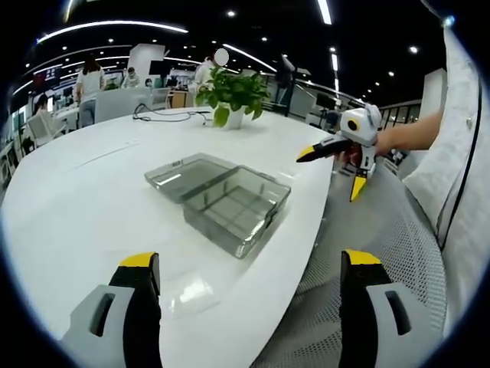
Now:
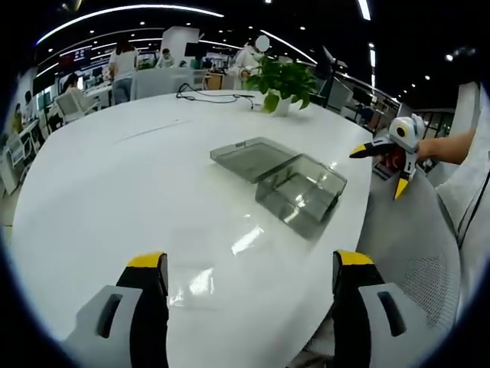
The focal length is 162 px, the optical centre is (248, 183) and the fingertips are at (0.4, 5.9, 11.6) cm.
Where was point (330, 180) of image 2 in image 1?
[271, 190]
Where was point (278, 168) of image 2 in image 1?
[207, 184]
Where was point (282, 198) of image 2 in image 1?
[209, 217]
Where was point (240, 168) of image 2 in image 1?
[170, 188]
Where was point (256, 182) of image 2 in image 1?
[180, 202]
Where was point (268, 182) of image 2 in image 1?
[196, 201]
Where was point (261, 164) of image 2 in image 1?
[193, 182]
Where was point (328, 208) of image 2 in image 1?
[267, 221]
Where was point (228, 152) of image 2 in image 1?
[164, 172]
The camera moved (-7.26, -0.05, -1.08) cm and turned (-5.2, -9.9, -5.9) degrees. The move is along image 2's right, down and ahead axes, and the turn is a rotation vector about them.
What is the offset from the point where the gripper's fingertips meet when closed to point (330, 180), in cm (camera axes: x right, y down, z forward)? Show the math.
Same point in image 1: (271, 190)
Lens distortion: too large to triangulate
Depth by eye ≈ 31.0 cm
Right of the camera ≈ 17.2 cm
Down from the camera ≈ -0.7 cm
From the fingertips = (right, down, depth) - fingertips = (17.2, -0.7, 31.0) - (0.4, 5.9, 11.6) = (16.8, -6.6, 19.4) cm
Between the fingers? no
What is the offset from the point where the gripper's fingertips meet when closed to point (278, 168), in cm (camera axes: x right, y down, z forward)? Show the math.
Same point in image 1: (207, 184)
Lens distortion: small
Corrected for the turn = (207, 184) rotated by (5.2, 9.9, 5.9) degrees = (237, 167)
Shift in x = 237 - 278 = -41 px
Pixels from centre = 237 - 248 = -11 px
Depth = (focal length · move right - pixels from centre · move ahead) / shift = (162 · (-7.26) - (-11) · (-1.08)) / (-41) = (-1176.12 - 11.88) / (-41) = -1188 / (-41) = 29.0 cm
Right of the camera = (x - centre x) · depth / focal length = (278 - 248) · 29.0 / 162 = 5.4 cm
Down from the camera = (y - centre y) · depth / focal length = (168 - 183) · 29.0 / 162 = -2.7 cm
From the fingertips = (right, down, depth) - fingertips = (5.4, -2.7, 29.0) - (0.4, 5.9, 11.6) = (5.0, -8.6, 17.4) cm
Between the fingers? no
